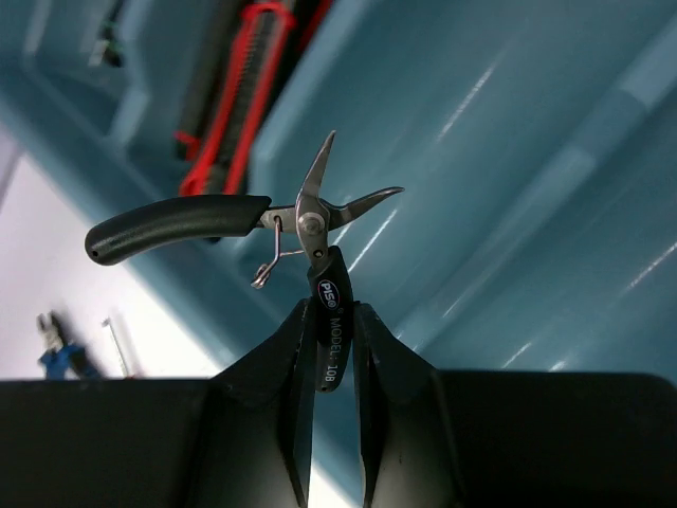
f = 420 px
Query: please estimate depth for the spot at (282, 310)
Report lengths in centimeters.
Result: 25.9 centimeters
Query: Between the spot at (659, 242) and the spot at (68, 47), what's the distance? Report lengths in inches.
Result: 16.7 inches
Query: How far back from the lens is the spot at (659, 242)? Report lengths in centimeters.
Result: 20.7 centimeters
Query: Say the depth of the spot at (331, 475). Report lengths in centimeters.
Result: 21.4 centimeters
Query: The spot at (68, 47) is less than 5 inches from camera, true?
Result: No
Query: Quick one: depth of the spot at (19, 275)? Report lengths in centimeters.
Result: 45.9 centimeters
